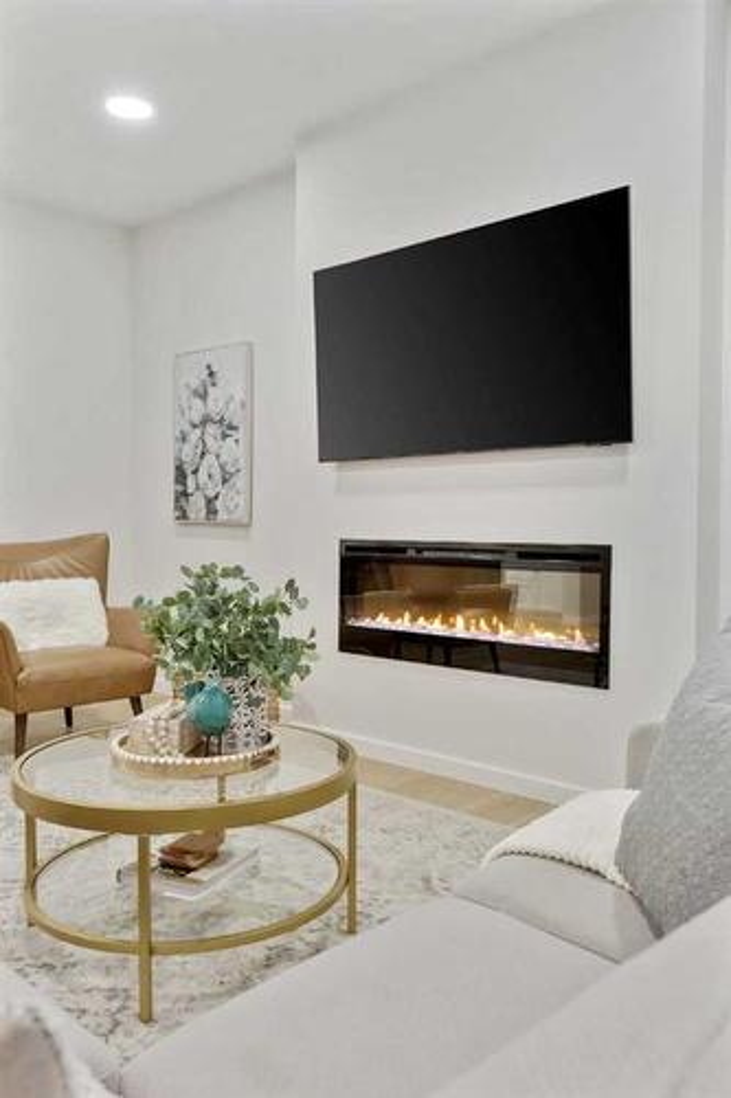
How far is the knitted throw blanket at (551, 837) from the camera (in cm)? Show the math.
Edge pixels: (483, 864), (637, 791)
Physical size ≈ 31.9 cm
Apparent size = √((637 - 483)² + (864 - 791)²) = 170 px
Focal length ≈ 900 px
Depth = focal length · physical size / apparent size = 900 · 31.9 / 170 = 168.9 cm
